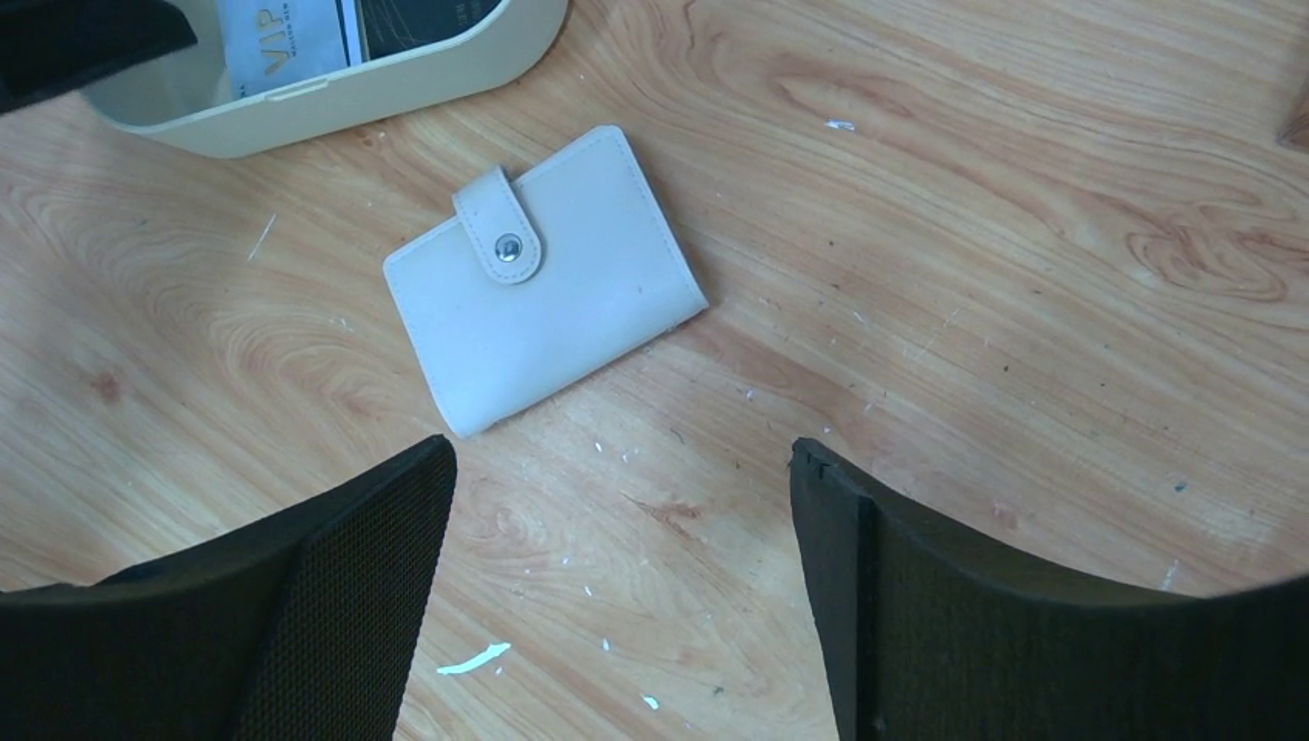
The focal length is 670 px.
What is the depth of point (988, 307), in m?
0.219
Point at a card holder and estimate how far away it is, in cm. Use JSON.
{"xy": [547, 281], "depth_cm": 23.3}
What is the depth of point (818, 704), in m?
0.232
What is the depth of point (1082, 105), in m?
0.212
